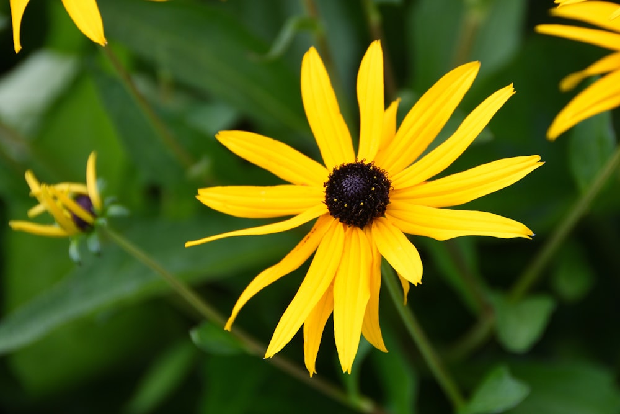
Given the plant stem near (150,112) and the dark purple disc florets near (357,193), return the one closer to the camera.
Answer: The dark purple disc florets
Which is farther from the spot the photo was taken from, the spot at (196,66) or the yellow flower near (364,200)?
Answer: The spot at (196,66)
Could you estimate how far the spot at (404,261) is from the camera? Measure in centimeters. Roughly is fine.
Answer: 22 centimetres
how far is the plant stem near (150,112) from the dark purple disc florets near (357,193) in real life
Measure in centimeters. Roughly is fine.
Answer: 8 centimetres
Can you tell how far the green stem near (422,342) is from the camera? Measure in centimeters. Roughly is fine.
Answer: 25 centimetres
Where along the depth axis is the yellow petal near (469,182), counting from the camera? Measure in centimeters. Roughly is fine.
Answer: 23 centimetres
The green stem near (422,342) is how far from the yellow petal near (469,182)? Measure in centimeters. Roughly is fine.
Answer: 4 centimetres
